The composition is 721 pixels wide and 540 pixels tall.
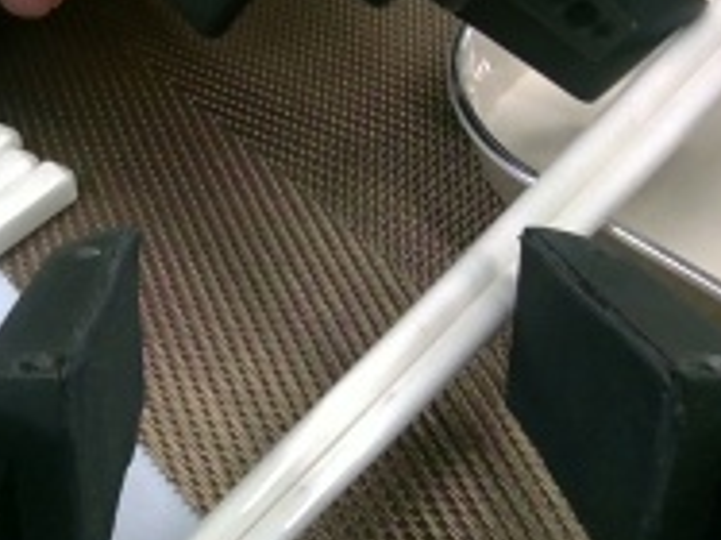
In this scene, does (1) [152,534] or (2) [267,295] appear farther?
(2) [267,295]

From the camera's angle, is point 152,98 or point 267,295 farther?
point 152,98

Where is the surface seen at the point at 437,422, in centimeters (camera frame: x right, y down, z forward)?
(1.1, 2.2, 12.6)

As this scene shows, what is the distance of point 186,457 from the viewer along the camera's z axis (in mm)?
122

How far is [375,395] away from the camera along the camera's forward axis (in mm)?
92

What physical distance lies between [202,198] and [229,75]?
0.032m

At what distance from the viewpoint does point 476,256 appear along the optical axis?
0.096 metres

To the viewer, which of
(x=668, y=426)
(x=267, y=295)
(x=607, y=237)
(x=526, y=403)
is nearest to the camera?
(x=668, y=426)

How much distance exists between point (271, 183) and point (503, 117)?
4.4 cm

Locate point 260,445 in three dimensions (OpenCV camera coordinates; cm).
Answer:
(-1.5, 2.6, 12.3)

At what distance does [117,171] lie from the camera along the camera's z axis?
0.151 metres

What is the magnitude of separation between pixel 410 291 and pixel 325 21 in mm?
68

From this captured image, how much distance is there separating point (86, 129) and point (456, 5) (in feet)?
0.249

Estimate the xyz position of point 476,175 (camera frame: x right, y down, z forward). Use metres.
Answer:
(0.020, -0.017, 0.151)

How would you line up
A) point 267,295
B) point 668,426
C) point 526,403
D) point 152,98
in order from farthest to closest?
1. point 152,98
2. point 267,295
3. point 526,403
4. point 668,426

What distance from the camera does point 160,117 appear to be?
159 mm

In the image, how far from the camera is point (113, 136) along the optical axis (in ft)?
0.510

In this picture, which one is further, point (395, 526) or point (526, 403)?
point (395, 526)

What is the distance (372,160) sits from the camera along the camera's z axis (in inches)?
6.02

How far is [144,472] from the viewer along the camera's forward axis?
12.0cm

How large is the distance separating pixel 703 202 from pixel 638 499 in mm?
85

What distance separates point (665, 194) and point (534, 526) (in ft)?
0.203

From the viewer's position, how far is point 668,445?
0.232ft
